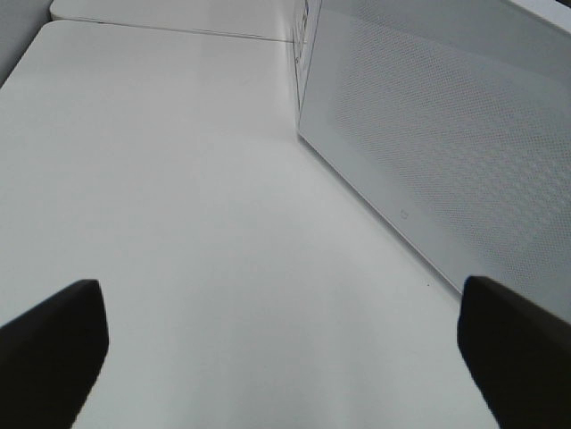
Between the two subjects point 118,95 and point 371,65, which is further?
point 118,95

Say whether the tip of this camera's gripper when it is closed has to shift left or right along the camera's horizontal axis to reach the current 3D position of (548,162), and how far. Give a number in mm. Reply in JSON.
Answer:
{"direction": "right", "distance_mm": 168}

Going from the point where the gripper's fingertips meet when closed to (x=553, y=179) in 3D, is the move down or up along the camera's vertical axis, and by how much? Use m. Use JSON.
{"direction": "up", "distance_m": 0.042}

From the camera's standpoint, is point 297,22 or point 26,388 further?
point 297,22

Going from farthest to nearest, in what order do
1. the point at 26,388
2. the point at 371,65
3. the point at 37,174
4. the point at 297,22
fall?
1. the point at 297,22
2. the point at 37,174
3. the point at 371,65
4. the point at 26,388

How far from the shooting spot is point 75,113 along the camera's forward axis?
51.0 cm

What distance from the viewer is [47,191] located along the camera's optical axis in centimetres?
42.7

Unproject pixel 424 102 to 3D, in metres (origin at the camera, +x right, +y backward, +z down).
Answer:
(0.111, -0.350, -0.073)

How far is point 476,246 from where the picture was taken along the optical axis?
0.354 metres

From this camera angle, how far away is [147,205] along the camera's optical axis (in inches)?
16.80

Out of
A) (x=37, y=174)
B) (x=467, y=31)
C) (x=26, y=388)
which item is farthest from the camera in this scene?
(x=37, y=174)

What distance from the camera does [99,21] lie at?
649mm

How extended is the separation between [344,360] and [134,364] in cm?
15.6

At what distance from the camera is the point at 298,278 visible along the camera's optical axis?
0.385m

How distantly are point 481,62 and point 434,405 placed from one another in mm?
245

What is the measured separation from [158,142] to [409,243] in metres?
0.287

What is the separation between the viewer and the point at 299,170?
0.479 m

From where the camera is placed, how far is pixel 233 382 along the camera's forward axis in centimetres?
32.0

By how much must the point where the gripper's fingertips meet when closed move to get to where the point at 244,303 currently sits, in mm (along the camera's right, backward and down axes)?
(-32, -243, 58)

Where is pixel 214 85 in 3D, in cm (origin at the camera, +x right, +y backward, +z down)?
(-8.9, -56.9, -14.1)

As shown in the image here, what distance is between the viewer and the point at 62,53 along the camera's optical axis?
1.930ft

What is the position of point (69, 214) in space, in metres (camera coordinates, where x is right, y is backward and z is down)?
(-0.198, -0.410, 0.018)

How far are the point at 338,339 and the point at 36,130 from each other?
388mm

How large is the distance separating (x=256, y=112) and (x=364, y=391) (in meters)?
0.339

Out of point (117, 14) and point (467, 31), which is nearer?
point (467, 31)

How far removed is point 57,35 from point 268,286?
0.486 m

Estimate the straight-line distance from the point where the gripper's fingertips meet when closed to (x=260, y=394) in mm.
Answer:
225
